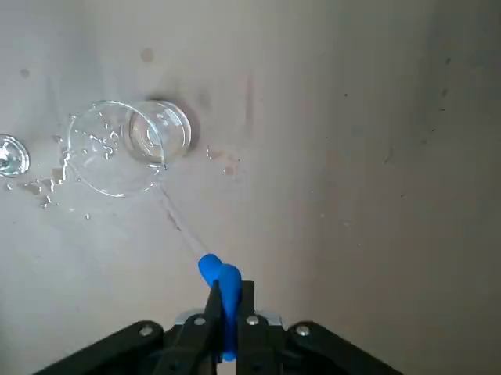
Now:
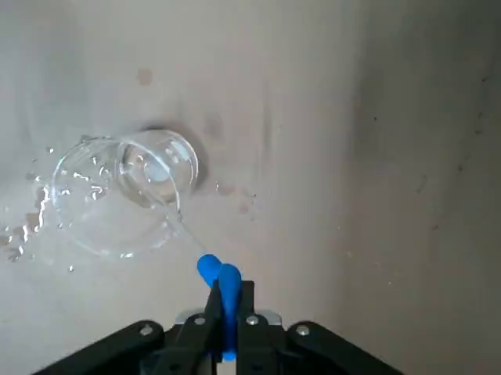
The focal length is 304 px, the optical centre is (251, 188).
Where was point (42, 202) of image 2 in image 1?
[65, 159]
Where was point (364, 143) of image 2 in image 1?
[335, 116]
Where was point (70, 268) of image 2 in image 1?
[87, 216]
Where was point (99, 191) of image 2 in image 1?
[110, 151]
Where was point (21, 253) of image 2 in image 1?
[49, 201]
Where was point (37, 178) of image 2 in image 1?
[61, 139]
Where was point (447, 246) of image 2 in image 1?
[412, 213]
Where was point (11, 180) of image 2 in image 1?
[41, 140]
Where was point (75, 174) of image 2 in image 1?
[91, 136]
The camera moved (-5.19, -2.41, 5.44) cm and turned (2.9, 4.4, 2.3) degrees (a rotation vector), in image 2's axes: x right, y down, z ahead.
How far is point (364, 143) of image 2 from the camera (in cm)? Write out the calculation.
In image 1: (335, 116)
Lens distortion: small
Corrected for the turn = (335, 116) rotated by (-2.9, -4.4, -2.3) degrees = (307, 130)
Disparity in x = 307 - 364 = -57 px
Pixels from centre = 307 - 251 = 56 px
Depth = (focal length · move right - pixels from centre · move ahead) / disparity = (304 · (-5.19) - 56 · 5.44) / (-57) = (-1577.76 - 304.64) / (-57) = -1882.4 / (-57) = 33.0 cm
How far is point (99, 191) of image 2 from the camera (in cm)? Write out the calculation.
In image 1: (110, 151)
Lens distortion: small
Corrected for the turn = (110, 151) rotated by (-2.9, -4.4, -2.3) degrees = (80, 172)
Disparity in x = 80 - 99 = -19 px
Pixels from centre = 80 - 251 = -171 px
Depth = (focal length · move right - pixels from centre · move ahead) / disparity = (304 · (-5.19) - (-171) · 5.44) / (-19) = (-1577.76 - (-930.24)) / (-19) = -647.52 / (-19) = 34.1 cm
